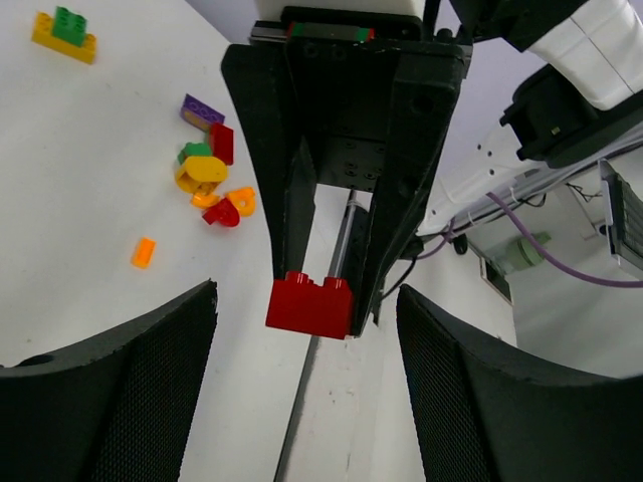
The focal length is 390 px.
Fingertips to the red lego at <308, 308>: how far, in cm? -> 0.9 cm
